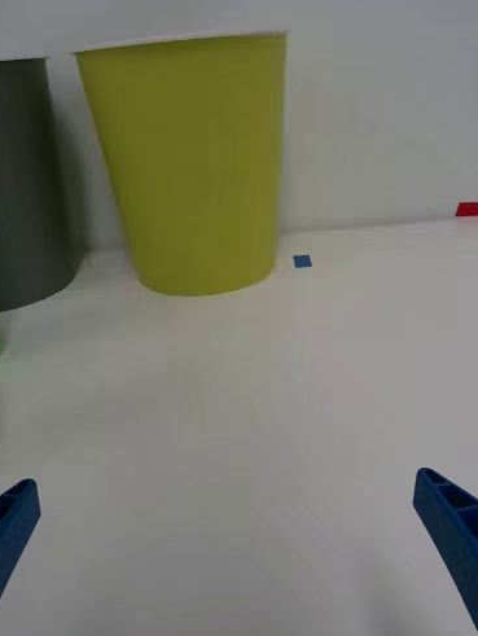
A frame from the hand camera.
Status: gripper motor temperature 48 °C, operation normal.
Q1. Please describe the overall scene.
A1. A yellow-green tapered container stands on a white surface in front of a white wall, with a dark grey container partly visible to its left. A small blue patch lies to the right of the yellow-green container, and a red patch appears near the right edge. Much of the surface in the foreground is empty.

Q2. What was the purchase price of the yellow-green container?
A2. The price of the yellow-green container cannot be determined from the photo.

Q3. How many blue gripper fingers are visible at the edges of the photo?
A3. Two blue gripper fingers are visible.

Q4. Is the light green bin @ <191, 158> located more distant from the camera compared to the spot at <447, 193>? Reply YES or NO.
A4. NO.

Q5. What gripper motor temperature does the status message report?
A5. The status message reports a gripper motor temperature of 48 °C.

